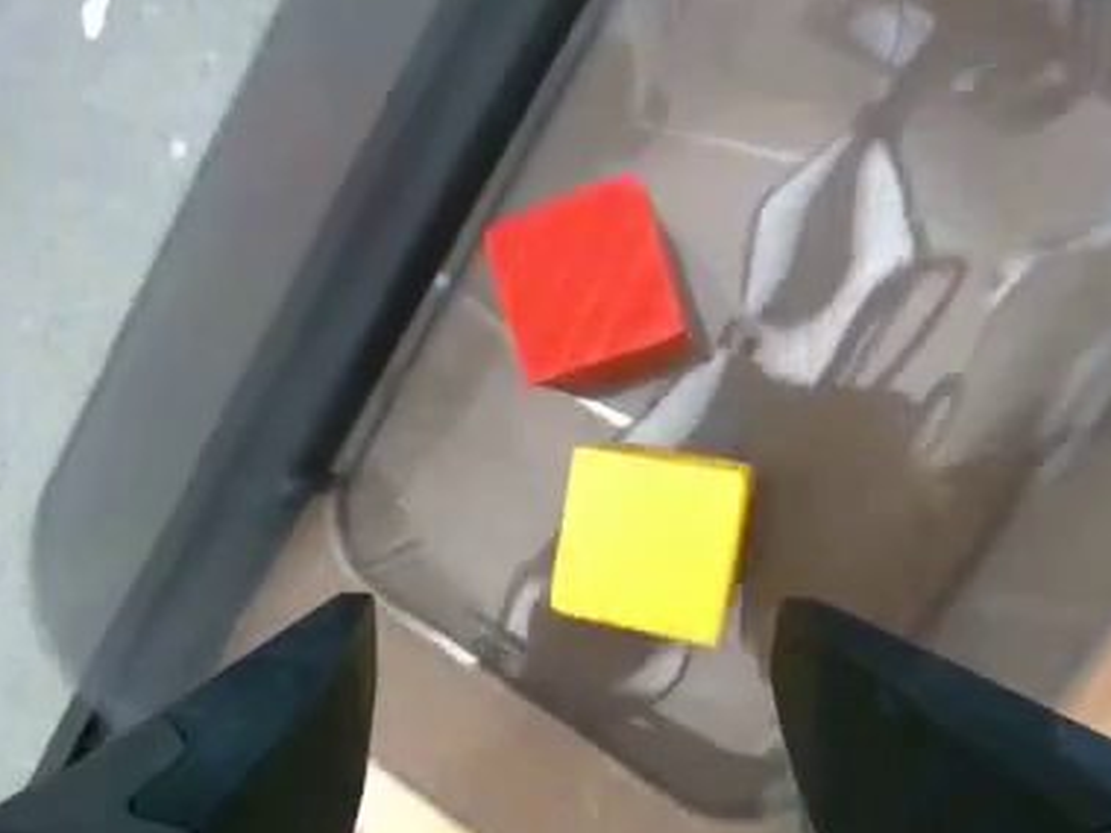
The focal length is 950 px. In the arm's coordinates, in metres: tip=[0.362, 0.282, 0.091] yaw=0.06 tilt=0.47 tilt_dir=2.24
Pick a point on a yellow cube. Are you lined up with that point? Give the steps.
Yellow cube: at (652, 547)
Where the gripper would land: (639, 609)
Gap right in the picture ≈ 0.002 m
Gap up in the picture ≈ 0.011 m
Picture right, in the arm's axes = (cos(yaw), sin(yaw)) = (cos(0.06), sin(0.06)) = (0.998, 0.060)
Picture up, in the arm's axes = (-sin(yaw), cos(yaw)) = (-0.060, 0.998)
Move = gap right · picture right + gap up · picture up = 0.002 · (0.998, 0.060) + 0.011 · (-0.060, 0.998) = (0.001, 0.011) m
New position = tip + move = (0.362, 0.282) + (0.001, 0.011) = (0.363, 0.293) m
Length of the move = √(0.001² + 0.011²) = 0.011 m
Lined up (within 0.02 m)? 0.011 < 0.02, so yes
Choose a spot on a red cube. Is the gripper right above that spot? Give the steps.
Red cube: at (587, 283)
Where the gripper would land: (639, 609)
Gap right in the picture ≈ -0.008 m
Gap up in the picture ≈ 0.056 m
Picture right, in the arm's axes = (cos(yaw), sin(yaw)) = (cos(0.06), sin(0.06)) = (0.998, 0.060)
Picture up, in the arm's axes = (-sin(yaw), cos(yaw)) = (-0.060, 0.998)
Move = gap right · picture right + gap up · picture up = -0.008 · (0.998, 0.060) + 0.056 · (-0.060, 0.998) = (-0.011, 0.055) m
New position = tip + move = (0.362, 0.282) + (-0.011, 0.055) = (0.351, 0.337) m
Length of the move = √((-0.011)² + 0.055²) = 0.056 m
Lined up (within 0.02 m)? 0.056 ≥ 0.02, so no
